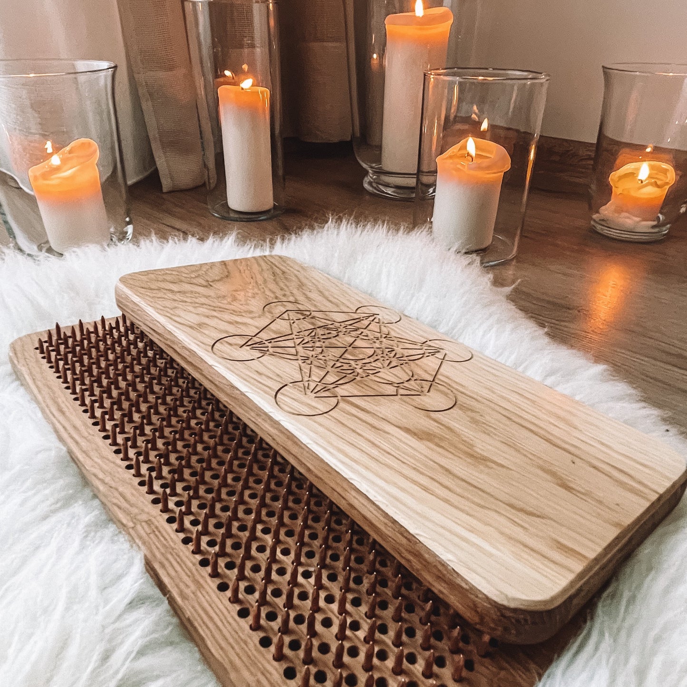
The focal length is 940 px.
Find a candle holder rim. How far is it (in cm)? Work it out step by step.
Pixel: (488, 73)
Endpoints: (424, 72), (549, 76)
Size in pixels = √((549 - 424)² + (76 - 72)²) = 125 px
Physical size ≈ 12.4 cm
Depth = focal length · physical size / size in pixels = 940 · 12.4 / 125 = 93.2 cm
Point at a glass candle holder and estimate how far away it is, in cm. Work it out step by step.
Pixel: (478, 157)
Endpoints: (469, 251), (486, 69)
Size in pixels = √((486 - 469)² + (251 - 69)²) = 183 px
Physical size ≈ 17.6 cm
Depth = focal length · physical size / size in pixels = 940 · 17.6 / 183 = 90.4 cm
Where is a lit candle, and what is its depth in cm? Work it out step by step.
Pixel: (246, 147)
Endpoints: (242, 81), (251, 211)
Size in pixels = √((251 - 242)² + (211 - 81)²) = 130 px
Physical size ≈ 14.0 cm
Depth = focal length · physical size / size in pixels = 940 · 14.0 / 130 = 101.2 cm
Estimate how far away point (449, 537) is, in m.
0.563
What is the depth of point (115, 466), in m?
0.642
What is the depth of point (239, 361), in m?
0.676
